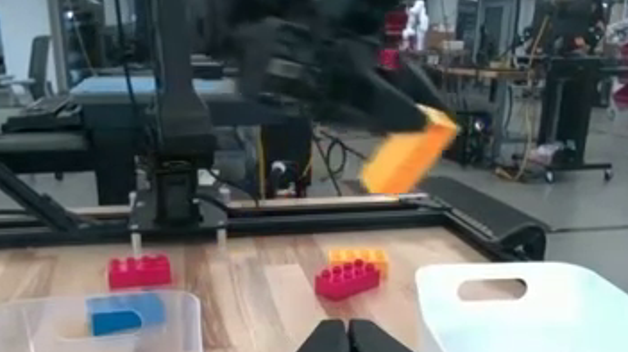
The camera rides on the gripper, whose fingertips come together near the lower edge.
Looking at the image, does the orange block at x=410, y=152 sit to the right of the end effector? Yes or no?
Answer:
Yes.
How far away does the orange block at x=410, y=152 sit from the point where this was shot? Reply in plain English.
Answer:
396 millimeters from the camera.
